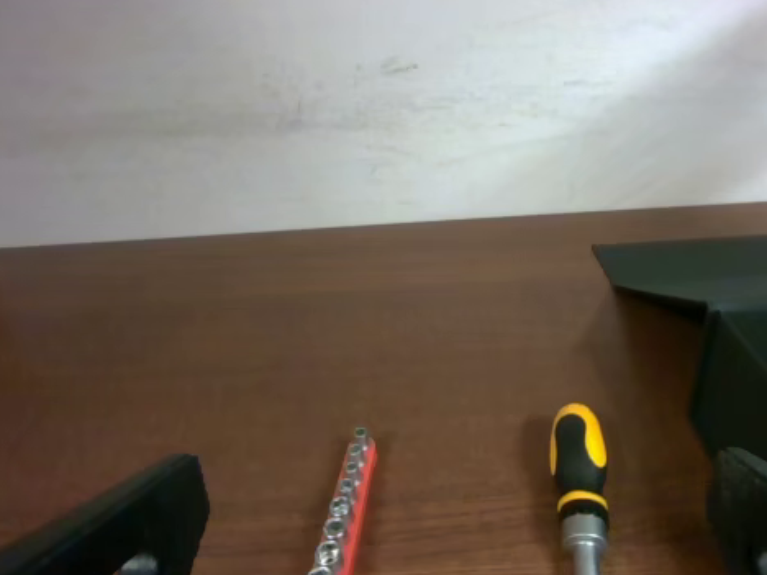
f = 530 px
**For the yellow-black screwdriver seen at (579, 470) to have a smaller x coordinate than the red socket rail seen at (344, 503), which way must the x-axis increase across the image: right or left?
A) left
B) right**
A)

**If the yellow-black screwdriver seen at (579, 470) were pushed sideways toward the image's middle, would it go right or left?
A) right
B) left**
B)

